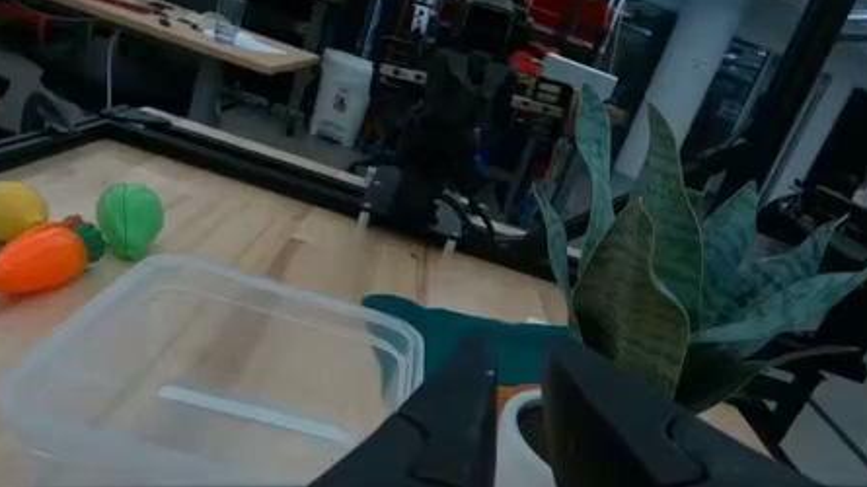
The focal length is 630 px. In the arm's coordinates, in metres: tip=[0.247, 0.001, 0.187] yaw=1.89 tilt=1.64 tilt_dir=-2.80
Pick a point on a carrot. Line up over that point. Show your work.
Carrot: at (39, 260)
Going straight down, the gripper lands: below the image
Error right in the image ≈ -0.241 m
Error up in the image ≈ 0.283 m
Image right, in the arm's axes = (cos(yaw), sin(yaw)) = (cos(1.89), sin(1.89)) = (-0.314, 0.949)
Image up, in the arm's axes = (-sin(yaw), cos(yaw)) = (-0.949, -0.314)
Move = error right · image right + error up · image up = -0.241 · (-0.314, 0.949) + 0.283 · (-0.949, -0.314) = (-0.193, -0.318) m
New position = tip + move = (0.247, 0.001) + (-0.193, -0.318) = (0.054, -0.317) m
Distance to move = √((-0.193)² + (-0.318)²) = 0.372 m
Lined up before the move (within 0.02 m)? 0.372 ≥ 0.02, so no
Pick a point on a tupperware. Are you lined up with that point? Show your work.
Tupperware: at (205, 378)
Going straight down, the gripper lands: below the image
Error right in the image ≈ -0.114 m
Error up in the image ≈ 0.253 m
Image right, in the arm's axes = (cos(yaw), sin(yaw)) = (cos(1.89), sin(1.89)) = (-0.314, 0.949)
Image up, in the arm's axes = (-sin(yaw), cos(yaw)) = (-0.949, -0.314)
Move = error right · image right + error up · image up = -0.114 · (-0.314, 0.949) + 0.253 · (-0.949, -0.314) = (-0.204, -0.188) m
New position = tip + move = (0.247, 0.001) + (-0.204, -0.188) = (0.043, -0.187) m
Distance to move = √((-0.204)² + (-0.188)²) = 0.277 m
Lined up (within 0.02 m)? 0.277 ≥ 0.02, so no
